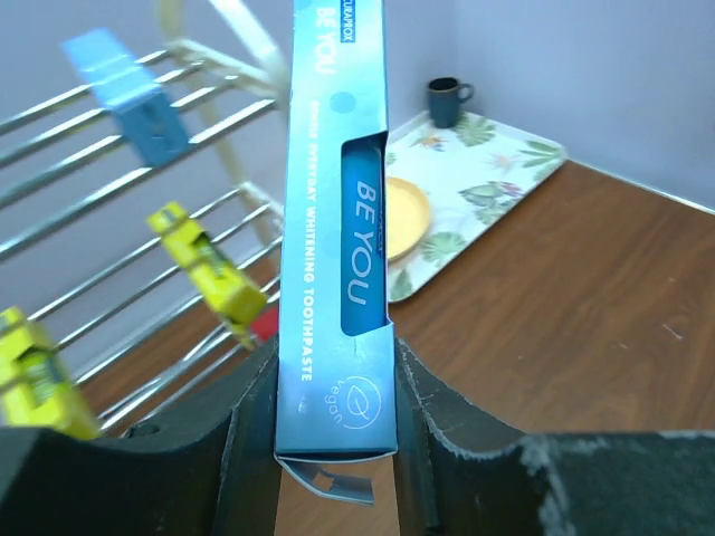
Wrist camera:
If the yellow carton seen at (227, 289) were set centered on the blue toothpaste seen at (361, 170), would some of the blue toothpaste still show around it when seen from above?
no

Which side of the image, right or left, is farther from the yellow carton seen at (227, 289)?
right

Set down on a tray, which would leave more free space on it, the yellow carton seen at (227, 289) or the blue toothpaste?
the blue toothpaste

